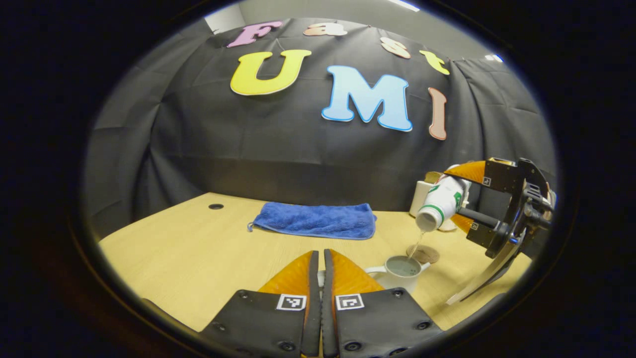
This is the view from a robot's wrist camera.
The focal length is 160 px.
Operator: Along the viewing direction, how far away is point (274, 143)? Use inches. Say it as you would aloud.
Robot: twenty-four inches
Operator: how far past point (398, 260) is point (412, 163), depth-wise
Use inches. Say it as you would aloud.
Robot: seventeen inches
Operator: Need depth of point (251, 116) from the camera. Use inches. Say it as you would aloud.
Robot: twenty-three inches
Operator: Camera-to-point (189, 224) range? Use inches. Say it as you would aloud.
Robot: thirteen inches
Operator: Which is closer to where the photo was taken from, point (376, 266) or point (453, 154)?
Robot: point (376, 266)
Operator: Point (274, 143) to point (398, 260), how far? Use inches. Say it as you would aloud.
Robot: twenty-four inches
